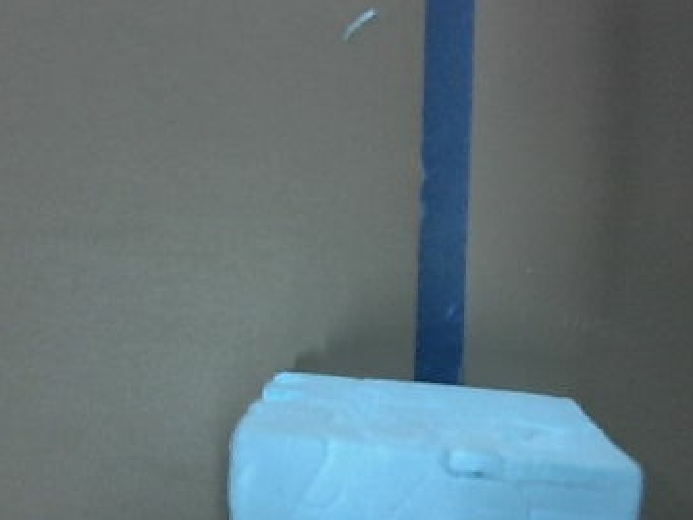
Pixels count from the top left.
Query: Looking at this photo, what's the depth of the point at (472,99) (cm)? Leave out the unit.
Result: 17.9
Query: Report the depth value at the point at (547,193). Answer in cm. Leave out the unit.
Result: 17.9
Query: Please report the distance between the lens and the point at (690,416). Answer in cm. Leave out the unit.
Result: 17.9
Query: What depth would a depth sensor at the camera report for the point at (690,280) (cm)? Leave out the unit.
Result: 17.8
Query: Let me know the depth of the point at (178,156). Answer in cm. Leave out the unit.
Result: 18.3
